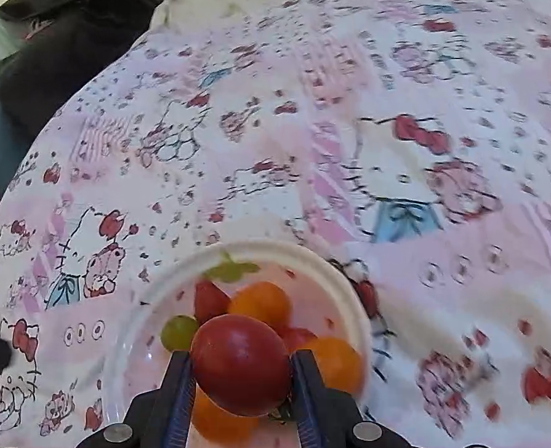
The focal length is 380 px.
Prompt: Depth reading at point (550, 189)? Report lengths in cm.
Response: 22.1 centimetres

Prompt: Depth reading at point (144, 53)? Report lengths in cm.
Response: 65.4 centimetres

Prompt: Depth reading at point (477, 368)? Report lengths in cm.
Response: 18.6 centimetres

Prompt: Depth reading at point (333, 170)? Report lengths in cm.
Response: 31.5 centimetres

